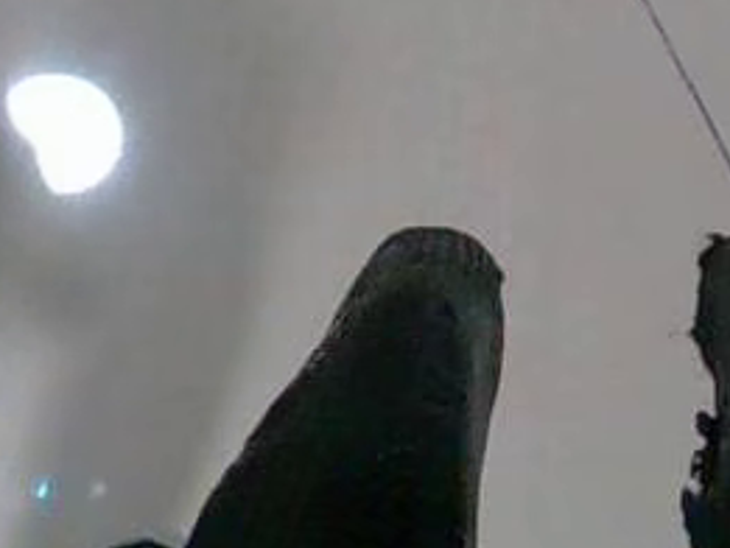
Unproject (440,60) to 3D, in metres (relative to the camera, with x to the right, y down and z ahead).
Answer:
(0.048, -0.138, 0.718)

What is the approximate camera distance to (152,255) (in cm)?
67.1

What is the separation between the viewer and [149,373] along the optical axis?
665 millimetres

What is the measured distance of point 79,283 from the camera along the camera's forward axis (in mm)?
665

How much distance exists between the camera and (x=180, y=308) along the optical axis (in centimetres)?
67.1

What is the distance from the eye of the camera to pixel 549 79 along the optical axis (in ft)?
2.399

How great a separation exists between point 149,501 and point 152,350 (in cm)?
8.2

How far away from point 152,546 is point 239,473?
60.7 centimetres

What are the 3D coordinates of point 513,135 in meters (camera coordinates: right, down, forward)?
(0.096, -0.090, 0.721)

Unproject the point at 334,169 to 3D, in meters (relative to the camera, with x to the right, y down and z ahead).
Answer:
(-0.018, -0.065, 0.695)

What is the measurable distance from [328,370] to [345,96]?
63.6cm

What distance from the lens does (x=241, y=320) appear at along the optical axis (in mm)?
674

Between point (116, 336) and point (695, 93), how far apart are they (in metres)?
0.407

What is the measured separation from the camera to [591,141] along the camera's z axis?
2.393 ft

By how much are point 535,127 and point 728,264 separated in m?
0.648

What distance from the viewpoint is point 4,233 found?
0.663m

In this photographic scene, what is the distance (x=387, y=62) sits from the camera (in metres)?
0.711
